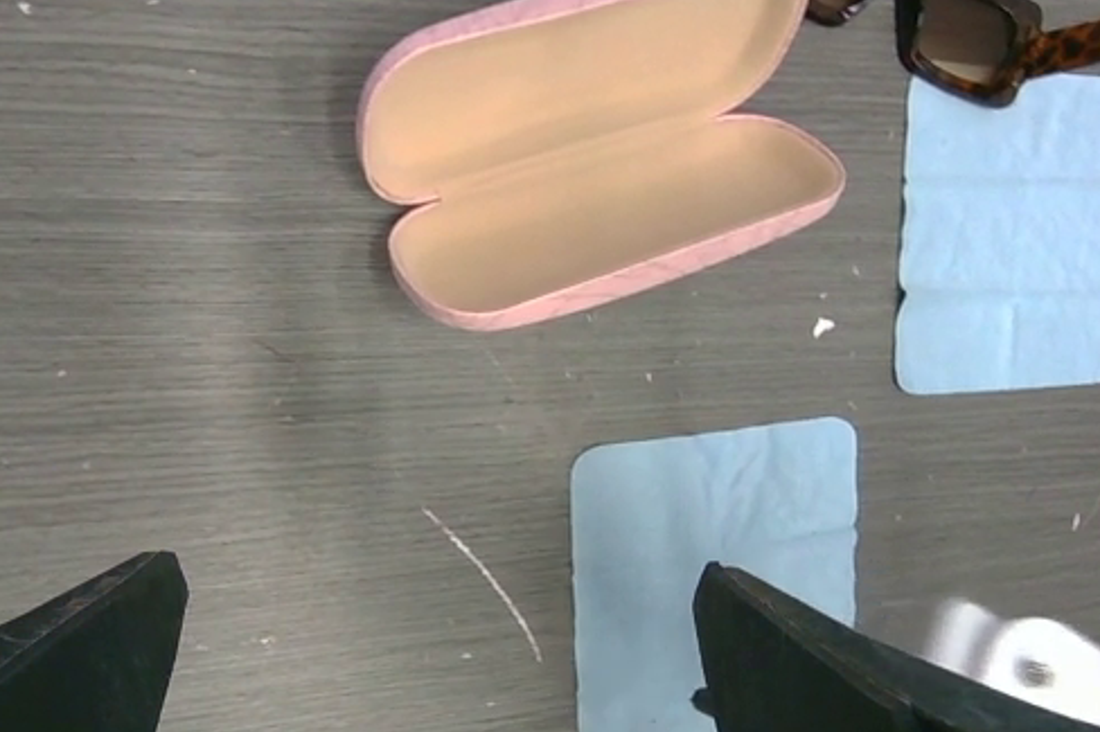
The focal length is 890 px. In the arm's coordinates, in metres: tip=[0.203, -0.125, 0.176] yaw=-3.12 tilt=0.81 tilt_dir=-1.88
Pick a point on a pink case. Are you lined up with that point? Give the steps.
Pink case: pixel (571, 156)
Spot straight below the gripper: (285, 463)
Gap right in the image ≈ 0.098 m
Gap up in the image ≈ 0.108 m
Image right, in the arm's axes = (cos(yaw), sin(yaw)) = (cos(-3.12), sin(-3.12)) = (-1.000, -0.022)
Image up, in the arm's axes = (-sin(yaw), cos(yaw)) = (0.022, -1.000)
Move = gap right × image right + gap up × image up = 0.098 × (-1.000, -0.022) + 0.108 × (0.022, -1.000) = (-0.096, -0.110) m
Goal = tip + move = (0.203, -0.125) + (-0.096, -0.110) = (0.107, -0.235) m
Length of the move = √((-0.096)² + (-0.110)²) = 0.146 m
Lined up (within 0.02 m)? 0.146 ≥ 0.02, so no
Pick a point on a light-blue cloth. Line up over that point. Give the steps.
Light-blue cloth: pixel (1022, 194)
Spot straight below the gripper: (285, 463)
Gap right in the image ≈ 0.321 m
Gap up in the image ≈ 0.113 m
Image right, in the arm's axes = (cos(yaw), sin(yaw)) = (cos(-3.12), sin(-3.12)) = (-1.000, -0.022)
Image up, in the arm's axes = (-sin(yaw), cos(yaw)) = (0.022, -1.000)
Move = gap right × image right + gap up × image up = 0.321 × (-1.000, -0.022) + 0.113 × (0.022, -1.000) = (-0.319, -0.120) m
Goal = tip + move = (0.203, -0.125) + (-0.319, -0.120) = (-0.116, -0.245) m
Length of the move = √((-0.319)² + (-0.120)²) = 0.341 m
Lined up before moving (within 0.02 m)? 0.341 ≥ 0.02, so no
